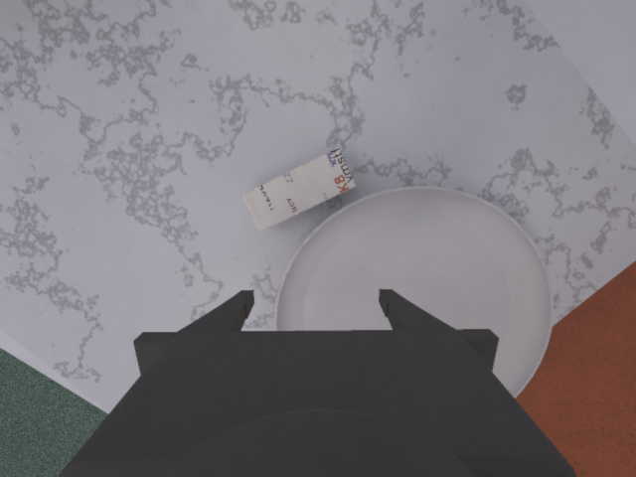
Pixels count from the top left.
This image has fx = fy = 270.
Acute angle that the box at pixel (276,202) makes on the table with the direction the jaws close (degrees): 25°
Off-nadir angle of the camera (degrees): 10°
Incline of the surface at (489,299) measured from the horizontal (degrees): 0°
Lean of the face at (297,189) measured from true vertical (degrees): 90°
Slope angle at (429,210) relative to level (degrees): 20°
